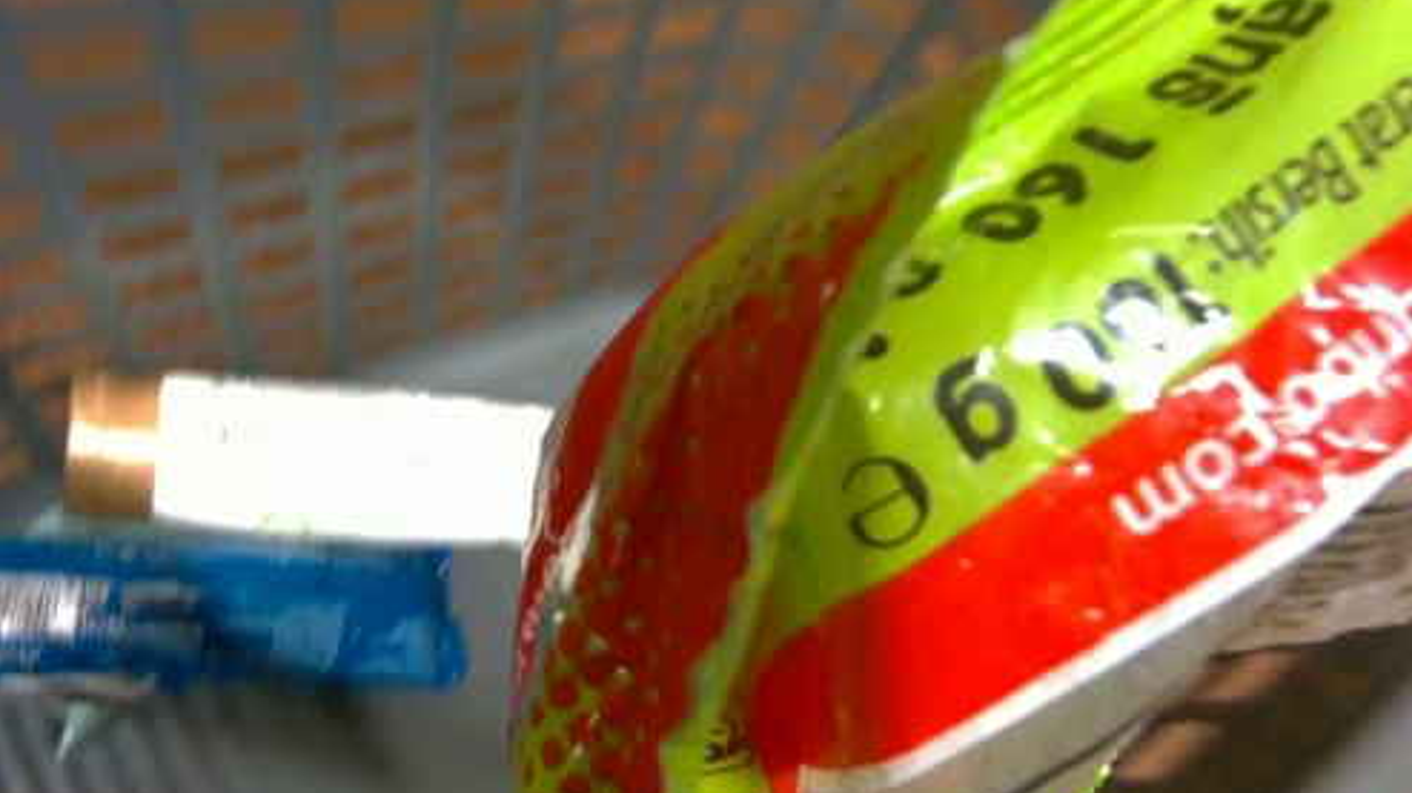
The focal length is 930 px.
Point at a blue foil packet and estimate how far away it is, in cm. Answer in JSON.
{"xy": [98, 616], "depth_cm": 29.2}
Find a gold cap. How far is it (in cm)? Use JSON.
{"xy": [113, 450], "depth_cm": 29.4}
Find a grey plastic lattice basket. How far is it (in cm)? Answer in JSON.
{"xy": [310, 167], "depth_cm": 25.7}
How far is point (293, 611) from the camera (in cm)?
32.2
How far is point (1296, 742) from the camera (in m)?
0.204
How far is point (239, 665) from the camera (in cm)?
32.1
